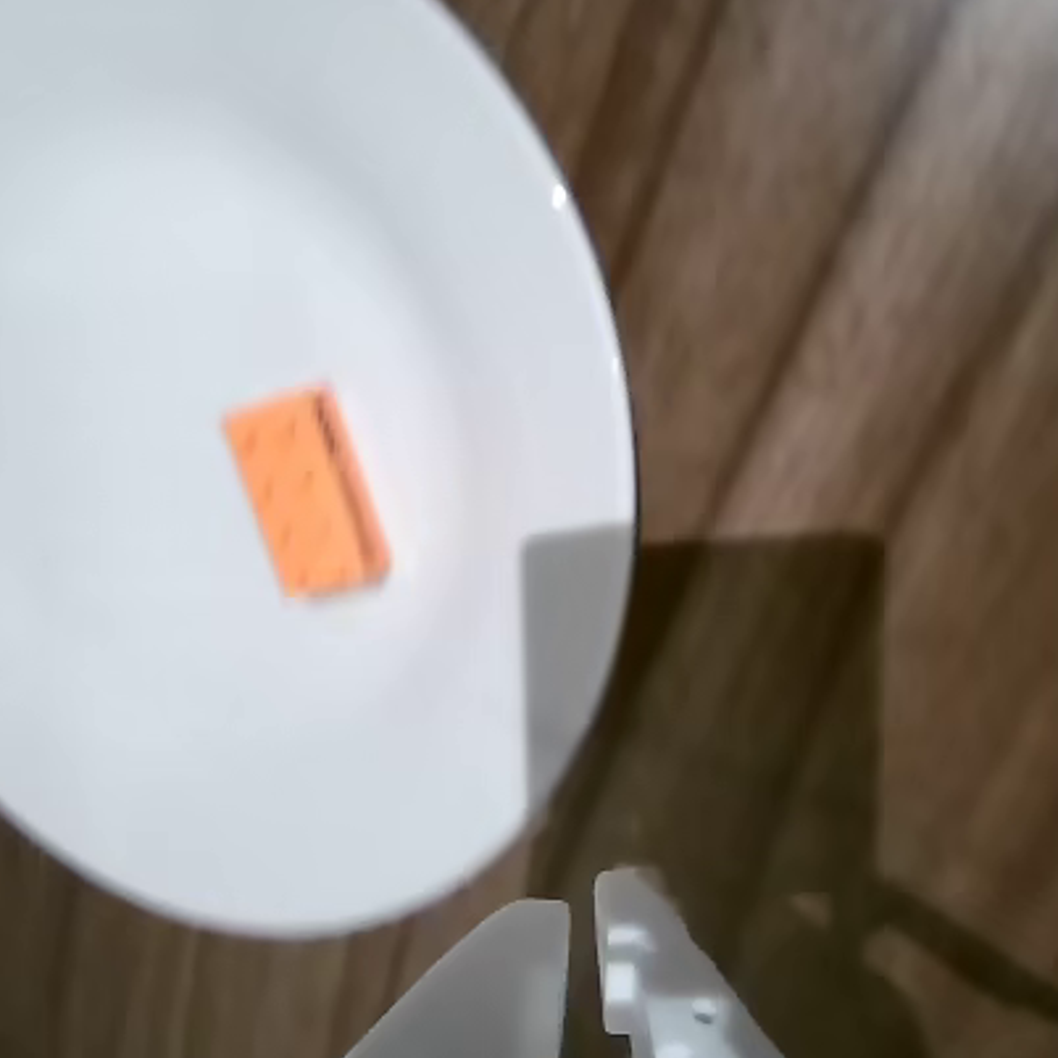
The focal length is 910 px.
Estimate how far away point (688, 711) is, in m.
0.156
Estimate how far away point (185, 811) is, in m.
0.186
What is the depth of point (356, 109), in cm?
14.1
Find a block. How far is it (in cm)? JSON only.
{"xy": [306, 496], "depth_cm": 15.9}
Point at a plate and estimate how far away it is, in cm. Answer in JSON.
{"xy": [25, 198], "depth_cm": 18.1}
